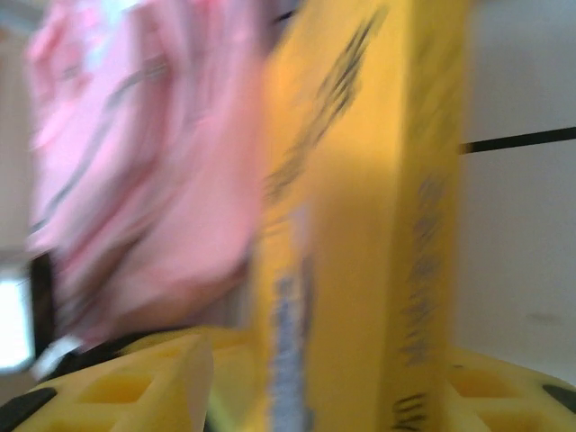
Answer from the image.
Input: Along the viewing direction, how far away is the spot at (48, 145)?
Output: 34.2 cm.
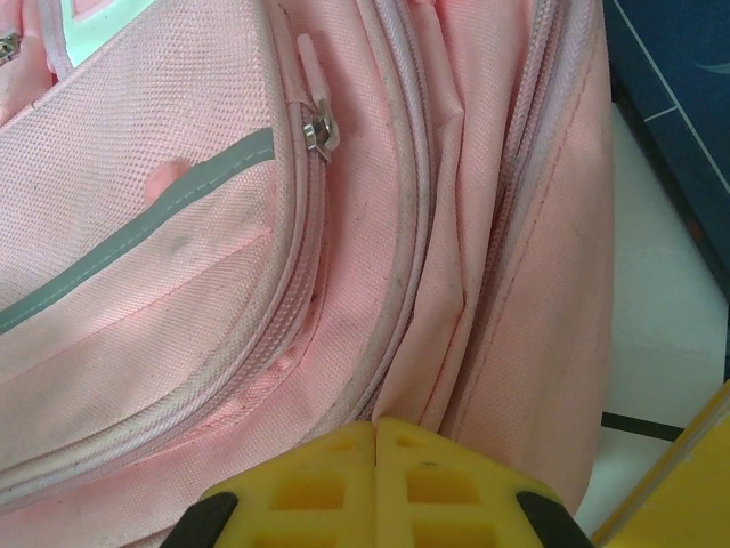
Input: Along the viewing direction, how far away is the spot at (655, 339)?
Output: 12.5 cm.
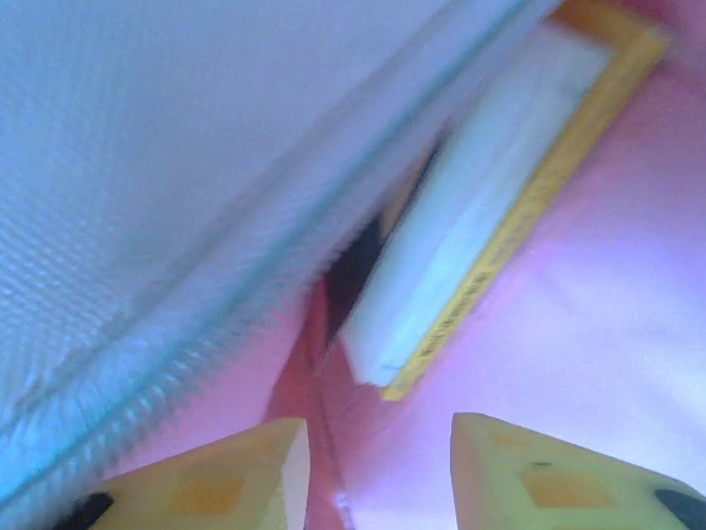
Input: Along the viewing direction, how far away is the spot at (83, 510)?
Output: 6.2 cm.
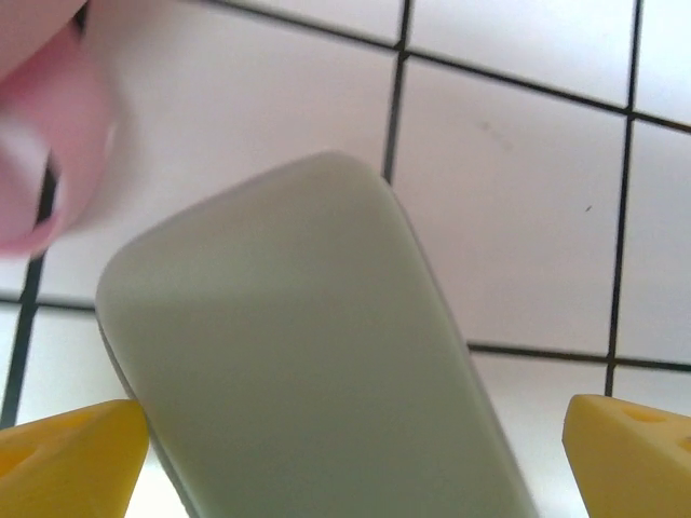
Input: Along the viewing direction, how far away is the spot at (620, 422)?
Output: 7.5 cm.
